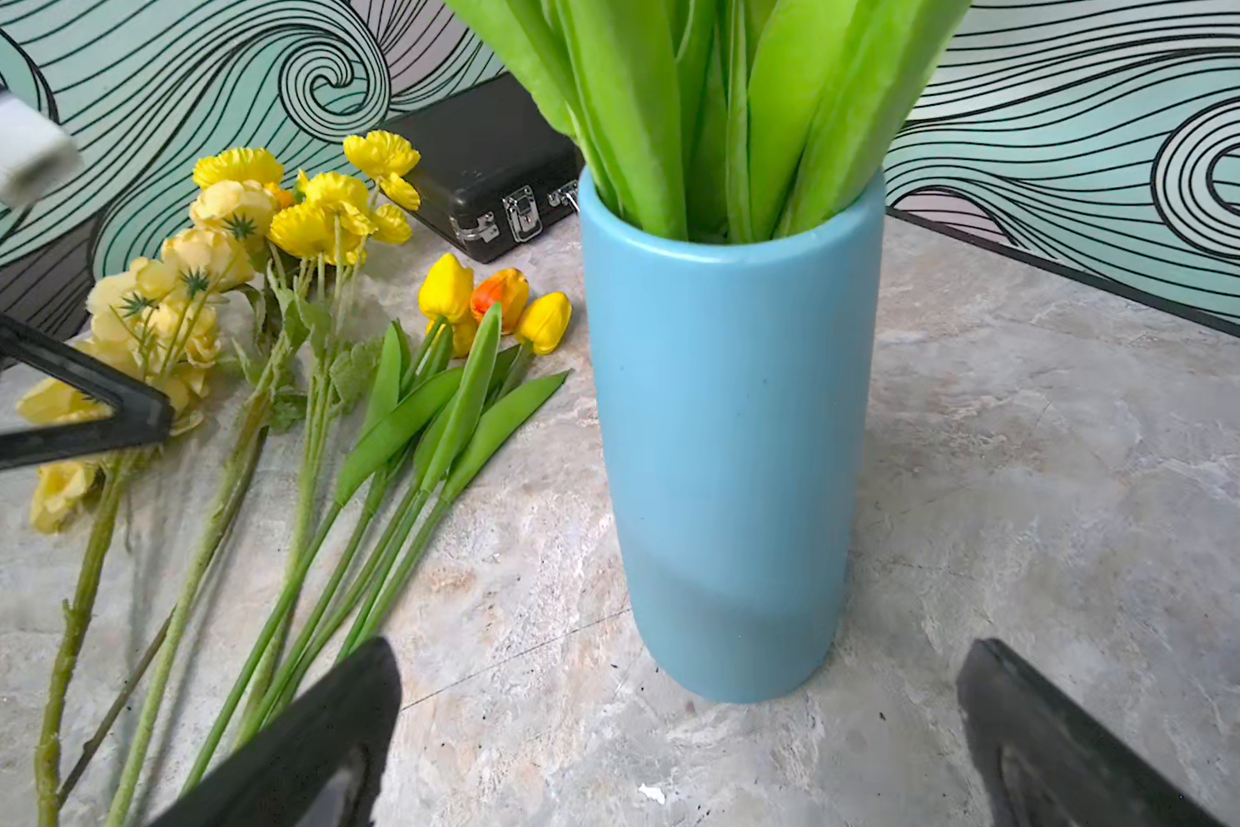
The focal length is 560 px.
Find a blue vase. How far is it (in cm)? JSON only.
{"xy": [731, 423], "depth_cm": 14.4}
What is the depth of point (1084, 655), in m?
0.256
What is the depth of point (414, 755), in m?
0.247
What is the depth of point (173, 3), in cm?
46.5
